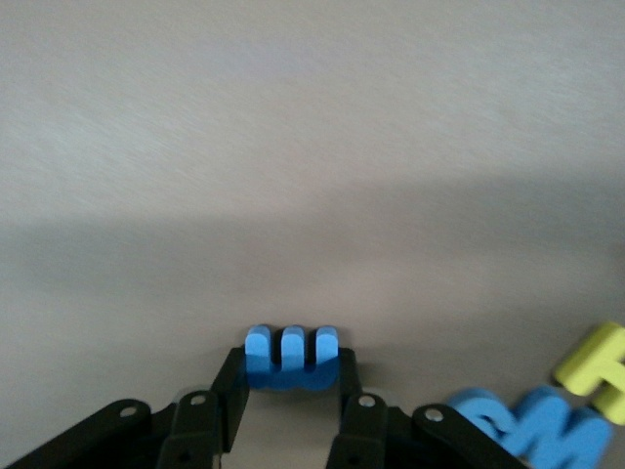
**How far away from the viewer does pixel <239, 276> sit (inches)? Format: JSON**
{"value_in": 6.0}

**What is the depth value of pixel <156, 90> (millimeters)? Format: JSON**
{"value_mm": 143}

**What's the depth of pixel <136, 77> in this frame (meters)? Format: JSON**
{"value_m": 0.142}

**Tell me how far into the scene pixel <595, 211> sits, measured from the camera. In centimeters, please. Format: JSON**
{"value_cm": 14.1}

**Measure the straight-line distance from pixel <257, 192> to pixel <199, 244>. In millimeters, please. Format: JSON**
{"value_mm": 32}

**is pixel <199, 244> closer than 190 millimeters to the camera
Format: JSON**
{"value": true}

